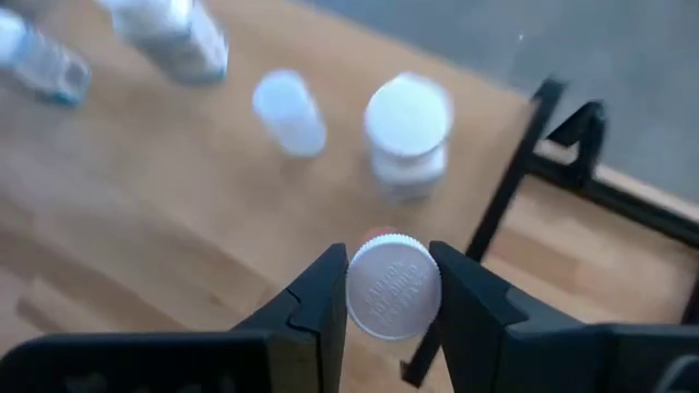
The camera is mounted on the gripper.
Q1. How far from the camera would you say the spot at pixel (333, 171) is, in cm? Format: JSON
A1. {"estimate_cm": 24.4}

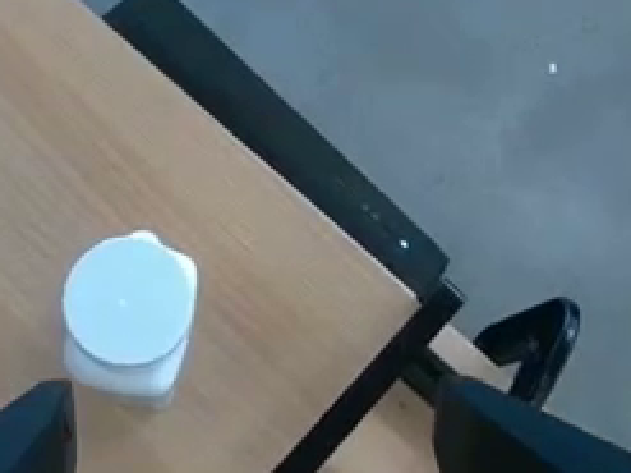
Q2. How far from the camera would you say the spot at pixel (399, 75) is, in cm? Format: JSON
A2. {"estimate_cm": 150.1}

